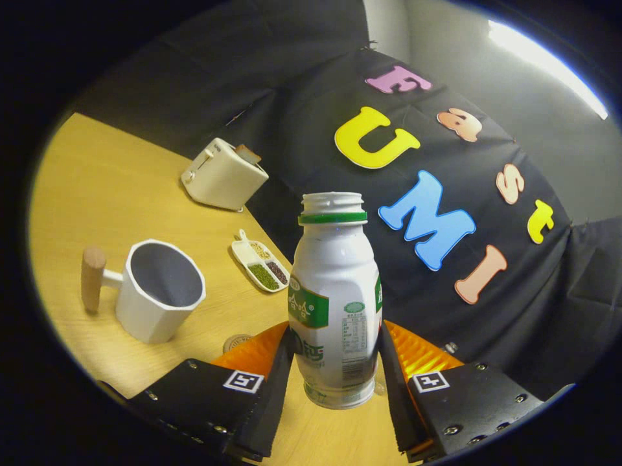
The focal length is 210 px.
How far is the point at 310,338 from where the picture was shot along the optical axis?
0.103 meters

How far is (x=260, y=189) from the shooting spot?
0.958 m

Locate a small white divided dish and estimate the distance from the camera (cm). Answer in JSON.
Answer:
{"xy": [259, 261], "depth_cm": 51.6}

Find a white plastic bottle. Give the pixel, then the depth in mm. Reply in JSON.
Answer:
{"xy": [334, 304], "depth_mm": 98}

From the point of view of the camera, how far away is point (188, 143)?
916mm

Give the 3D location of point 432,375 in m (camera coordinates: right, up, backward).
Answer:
(0.047, -0.067, -0.057)

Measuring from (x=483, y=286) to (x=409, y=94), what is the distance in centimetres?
122.6

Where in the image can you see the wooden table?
(95, 188)

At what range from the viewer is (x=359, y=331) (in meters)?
0.099

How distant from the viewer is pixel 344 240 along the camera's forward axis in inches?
4.11

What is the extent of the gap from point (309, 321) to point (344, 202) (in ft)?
0.241

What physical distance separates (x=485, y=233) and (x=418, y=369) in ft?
3.178

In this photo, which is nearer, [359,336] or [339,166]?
[359,336]

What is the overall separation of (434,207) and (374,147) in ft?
1.345

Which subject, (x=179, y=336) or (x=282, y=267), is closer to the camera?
(x=179, y=336)

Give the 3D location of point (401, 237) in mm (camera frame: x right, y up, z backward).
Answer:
(360, -21, -795)

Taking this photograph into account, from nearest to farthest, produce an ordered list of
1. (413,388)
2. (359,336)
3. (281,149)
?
(413,388), (359,336), (281,149)

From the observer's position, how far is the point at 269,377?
0.073m

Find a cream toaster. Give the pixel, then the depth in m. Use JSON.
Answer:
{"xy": [223, 175], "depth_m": 0.538}

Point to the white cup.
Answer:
[160, 291]

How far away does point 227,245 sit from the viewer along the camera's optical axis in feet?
1.637

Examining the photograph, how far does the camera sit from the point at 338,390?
10.4 centimetres

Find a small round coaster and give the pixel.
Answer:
[236, 340]
